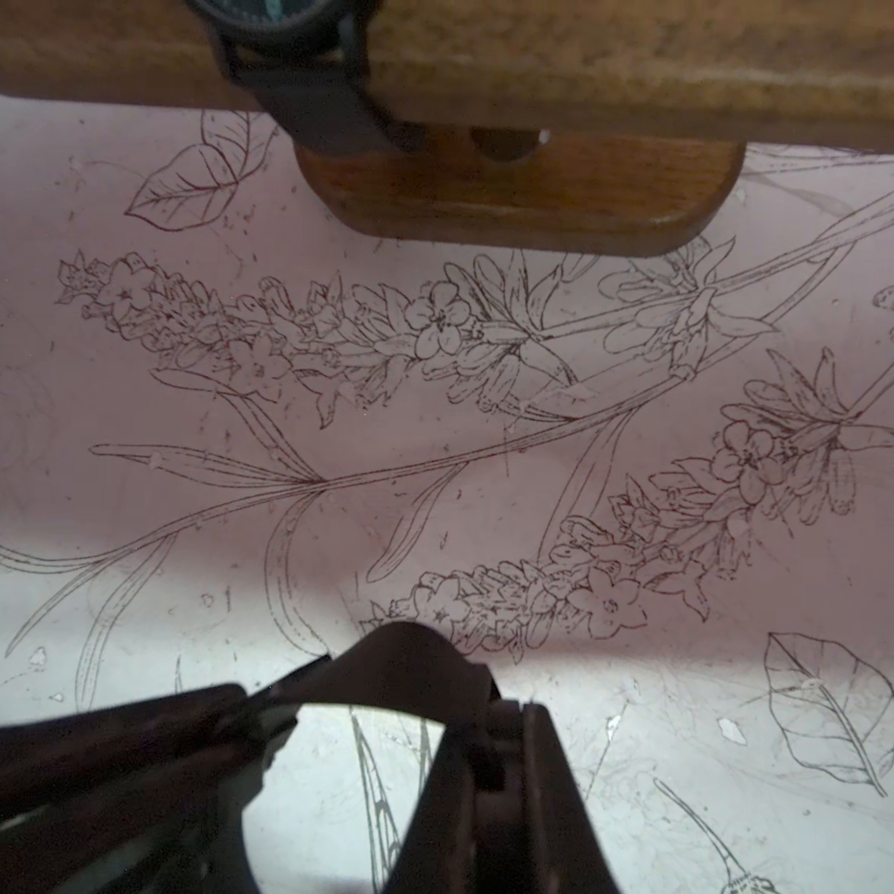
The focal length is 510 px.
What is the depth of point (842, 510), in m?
0.148
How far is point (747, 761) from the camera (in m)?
0.149
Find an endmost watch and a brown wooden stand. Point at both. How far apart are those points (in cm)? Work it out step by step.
Endmost watch: pixel (290, 45), depth ≈ 8.0 cm
Brown wooden stand: pixel (597, 194), depth ≈ 13.9 cm
Offset across the image ≈ 6.0 cm
Depth offset = 13.9 - 8.0 = 5.9 cm
Straight-line distance = sqrt(offset across the image^2 + depth offset^2) = sqrt(6.0^2 + 5.9^2) = 8.4 cm
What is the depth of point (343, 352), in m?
0.165
